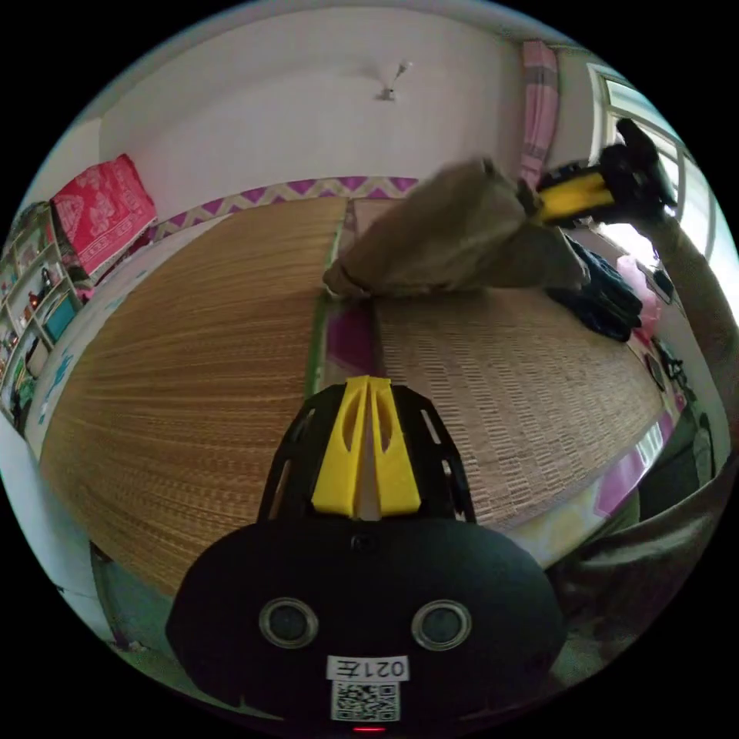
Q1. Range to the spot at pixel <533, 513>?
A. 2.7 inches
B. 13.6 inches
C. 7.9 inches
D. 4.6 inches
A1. C

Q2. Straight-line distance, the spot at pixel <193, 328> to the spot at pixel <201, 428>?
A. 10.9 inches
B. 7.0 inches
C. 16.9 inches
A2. A

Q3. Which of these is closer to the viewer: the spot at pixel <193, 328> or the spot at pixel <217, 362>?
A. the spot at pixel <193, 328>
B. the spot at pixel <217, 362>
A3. B

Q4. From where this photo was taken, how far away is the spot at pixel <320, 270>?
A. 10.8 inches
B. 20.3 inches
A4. B

